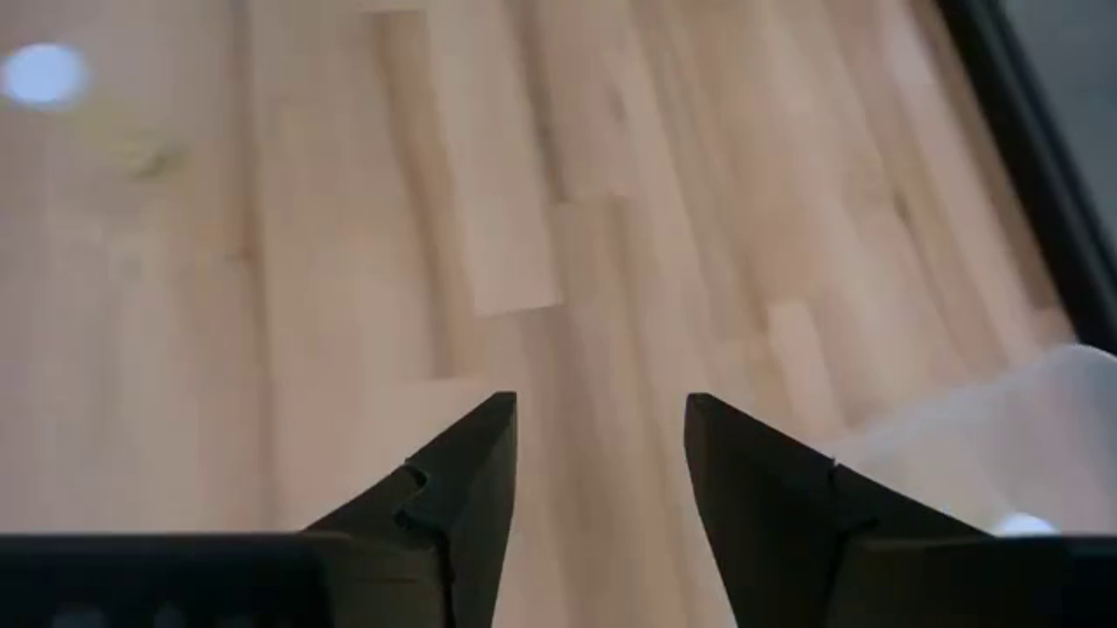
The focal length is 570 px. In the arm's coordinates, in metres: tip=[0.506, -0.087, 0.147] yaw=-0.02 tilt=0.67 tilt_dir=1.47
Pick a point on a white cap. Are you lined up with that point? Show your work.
White cap: pixel (44, 67)
Going straight down, the gripper lands at: (561, 461)
Gap right in the image ≈ -0.257 m
Gap up in the image ≈ 0.187 m
Image right, in the arm's axes = (cos(yaw), sin(yaw)) = (cos(-0.02), sin(-0.02)) = (1.000, -0.020)
Image up, in the arm's axes = (-sin(yaw), cos(yaw)) = (0.020, 1.000)
Move = gap right × image right + gap up × image up = -0.257 × (1.000, -0.020) + 0.187 × (0.020, 1.000) = (-0.253, 0.192) m
New position = tip + move = (0.506, -0.087) + (-0.253, 0.192) = (0.253, 0.105) m
Length of the move = √((-0.253)² + 0.192²) = 0.318 m
Lined up (within 0.02 m)? 0.318 ≥ 0.02, so no
